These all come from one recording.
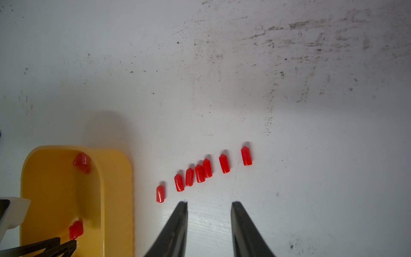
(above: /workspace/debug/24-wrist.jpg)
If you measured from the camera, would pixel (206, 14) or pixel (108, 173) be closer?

pixel (108, 173)

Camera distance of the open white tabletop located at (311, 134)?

18.6 cm

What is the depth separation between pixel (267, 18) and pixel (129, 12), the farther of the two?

5.5 cm

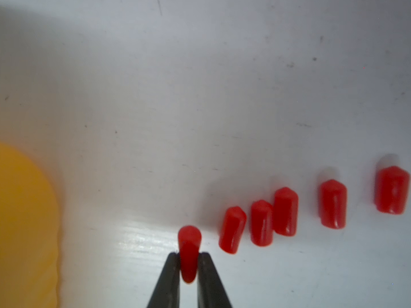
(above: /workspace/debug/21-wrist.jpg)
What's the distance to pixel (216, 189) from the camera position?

11.1 cm

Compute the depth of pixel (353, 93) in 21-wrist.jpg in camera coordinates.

11.1 cm

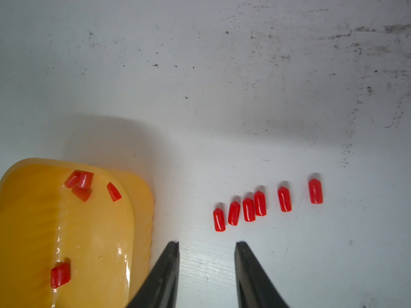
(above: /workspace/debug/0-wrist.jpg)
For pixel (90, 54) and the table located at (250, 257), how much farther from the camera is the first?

15.3 cm

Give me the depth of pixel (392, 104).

18.2 cm

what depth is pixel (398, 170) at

18.1 cm

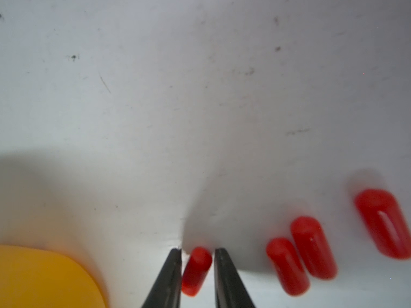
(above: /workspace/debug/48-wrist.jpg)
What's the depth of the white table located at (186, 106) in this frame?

8.5 cm

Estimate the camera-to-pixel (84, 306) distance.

10.0 cm

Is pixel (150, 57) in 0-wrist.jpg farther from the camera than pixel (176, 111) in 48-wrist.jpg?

yes

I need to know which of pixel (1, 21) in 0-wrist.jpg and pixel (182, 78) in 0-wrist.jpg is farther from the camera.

pixel (1, 21) in 0-wrist.jpg

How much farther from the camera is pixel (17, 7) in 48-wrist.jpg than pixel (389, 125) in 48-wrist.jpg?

2.1 cm

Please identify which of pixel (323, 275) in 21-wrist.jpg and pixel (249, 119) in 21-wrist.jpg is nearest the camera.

pixel (249, 119) in 21-wrist.jpg

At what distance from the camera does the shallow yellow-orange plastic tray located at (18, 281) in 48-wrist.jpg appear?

8.4 cm

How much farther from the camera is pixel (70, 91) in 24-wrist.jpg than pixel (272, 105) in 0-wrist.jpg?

8.8 cm

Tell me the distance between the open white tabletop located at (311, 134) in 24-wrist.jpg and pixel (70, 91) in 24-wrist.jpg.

42.5 cm

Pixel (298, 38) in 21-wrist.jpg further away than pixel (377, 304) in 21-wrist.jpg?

no

